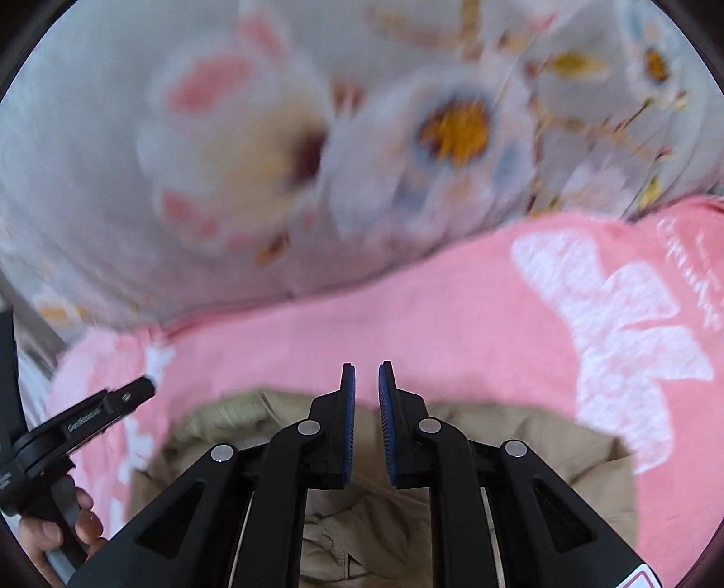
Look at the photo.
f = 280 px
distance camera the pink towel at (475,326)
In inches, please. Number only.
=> 9.6
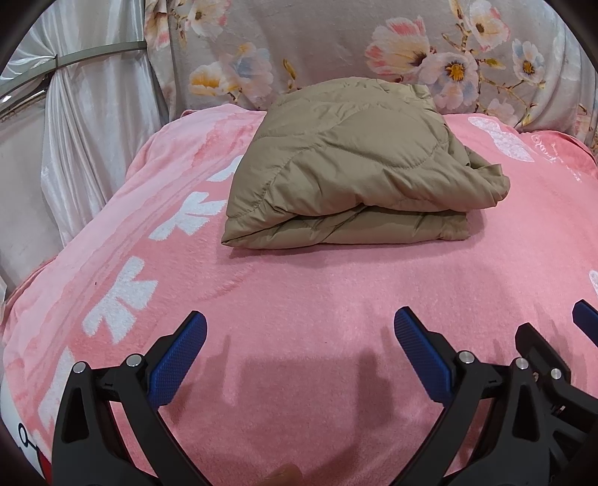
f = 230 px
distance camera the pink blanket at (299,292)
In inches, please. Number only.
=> 6.7
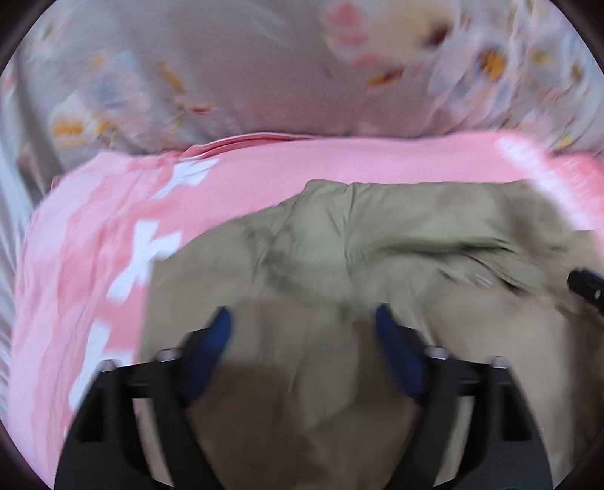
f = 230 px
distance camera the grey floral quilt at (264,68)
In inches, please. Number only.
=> 9.2
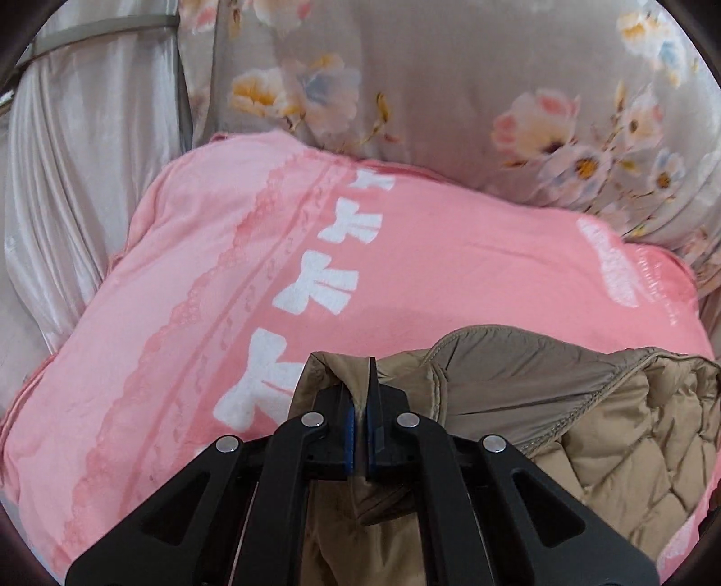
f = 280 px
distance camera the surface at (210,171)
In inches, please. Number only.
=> 17.0
